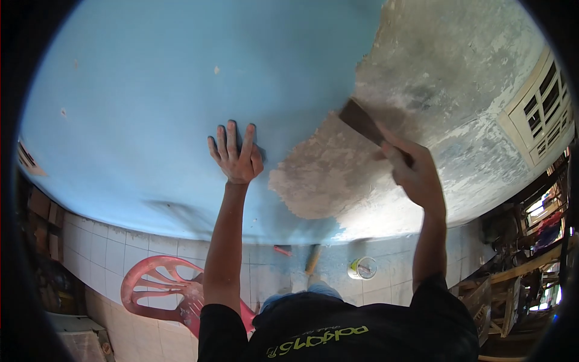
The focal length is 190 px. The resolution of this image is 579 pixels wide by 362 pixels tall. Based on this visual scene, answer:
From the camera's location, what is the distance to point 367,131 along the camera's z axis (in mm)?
265

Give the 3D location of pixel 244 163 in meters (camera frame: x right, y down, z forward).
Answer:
(-0.106, -0.042, 0.348)

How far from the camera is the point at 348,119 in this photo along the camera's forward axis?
27.5 centimetres

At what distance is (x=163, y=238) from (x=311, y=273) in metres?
1.268

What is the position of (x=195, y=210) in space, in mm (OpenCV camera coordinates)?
(-439, 107, 688)

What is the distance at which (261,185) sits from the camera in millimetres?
506

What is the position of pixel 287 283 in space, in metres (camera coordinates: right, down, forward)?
(-0.088, 0.727, 1.232)

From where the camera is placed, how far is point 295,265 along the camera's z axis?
4.301ft

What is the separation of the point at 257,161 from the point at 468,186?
0.921m

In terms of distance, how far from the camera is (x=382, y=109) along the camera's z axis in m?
0.270

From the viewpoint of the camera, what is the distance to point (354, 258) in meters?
1.411

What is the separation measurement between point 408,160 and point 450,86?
17.0 centimetres

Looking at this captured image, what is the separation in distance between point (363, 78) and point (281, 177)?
1.012 ft

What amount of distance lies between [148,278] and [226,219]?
144.3 cm

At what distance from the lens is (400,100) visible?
0.249 metres

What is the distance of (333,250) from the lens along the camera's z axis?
141.1 centimetres

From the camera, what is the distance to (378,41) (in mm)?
164

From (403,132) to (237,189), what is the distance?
366 millimetres
